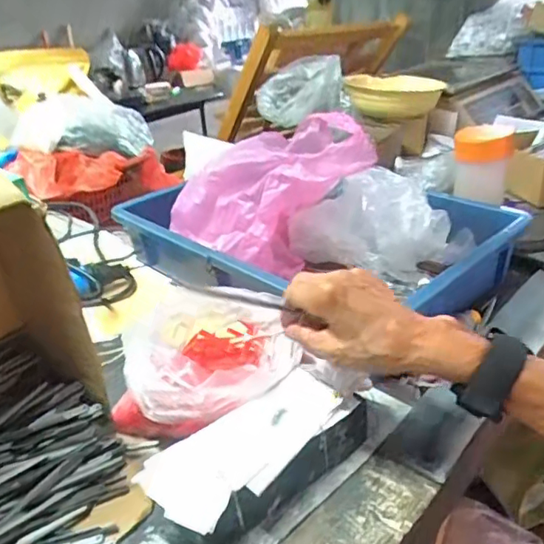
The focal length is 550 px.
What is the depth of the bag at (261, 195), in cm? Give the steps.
Opposite edges: (339, 111), (236, 258)
Actual span ≈ 19.3 cm
Apparent span = √((339 − 236)² + (258 − 111)²) = 179 px
Distance from the camera = focal length × actual span ÷ apparent span = 550 × 19.3 ÷ 179 = 59.3 cm
